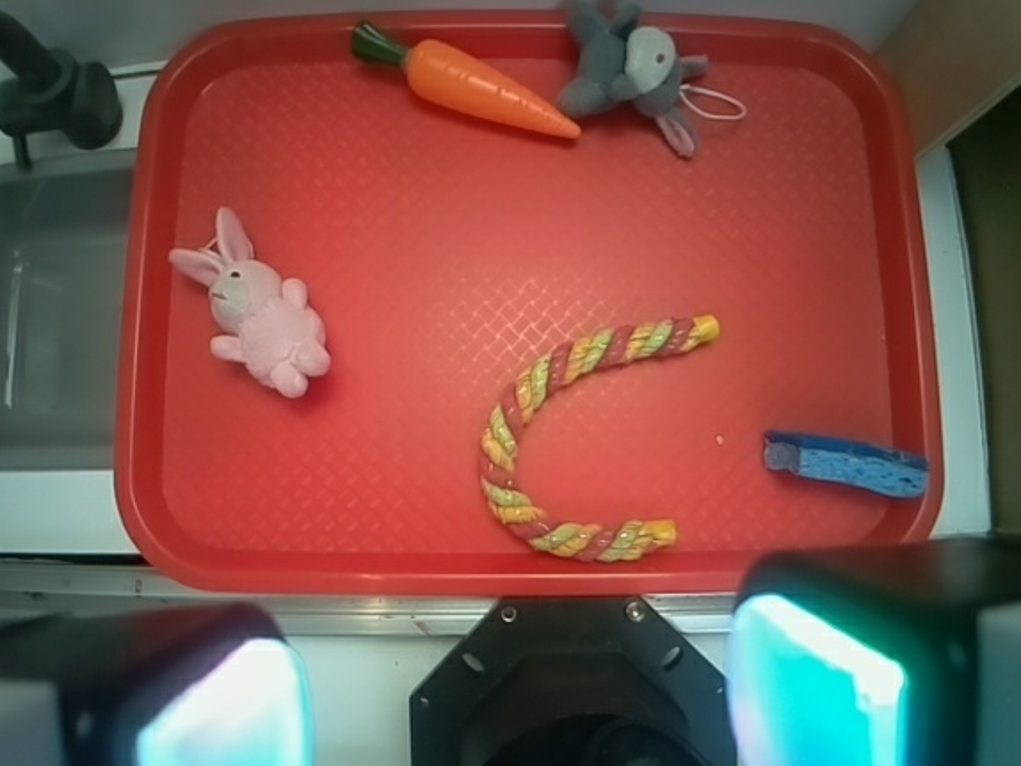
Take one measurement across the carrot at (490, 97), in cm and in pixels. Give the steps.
True size ≈ 13.3 cm
Opposite edges: (353, 33), (575, 137)
Apparent size = sqrt((575 - 353)^2 + (137 - 33)^2) = 245 px
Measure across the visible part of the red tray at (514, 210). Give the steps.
True size ≈ 42.6 cm
Opposite edges: (126, 303), (930, 307)
Apparent size = sqrt((930 - 126)^2 + (307 - 303)^2) = 804 px
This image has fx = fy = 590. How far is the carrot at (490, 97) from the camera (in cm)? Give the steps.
Distance = focal length * true size / apparent size = 590 * 13.3 / 245 = 32.0 cm
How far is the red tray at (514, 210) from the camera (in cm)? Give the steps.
Distance = focal length * true size / apparent size = 590 * 42.6 / 804 = 31.3 cm
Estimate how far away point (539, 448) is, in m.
0.305
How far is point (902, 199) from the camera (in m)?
0.307
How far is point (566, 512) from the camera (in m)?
0.302
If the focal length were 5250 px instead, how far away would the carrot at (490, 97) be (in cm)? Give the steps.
Distance = focal length * true size / apparent size = 5250 * 13.3 / 245 = 285.0 cm
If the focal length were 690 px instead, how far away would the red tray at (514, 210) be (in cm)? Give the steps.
Distance = focal length * true size / apparent size = 690 * 42.6 / 804 = 36.6 cm
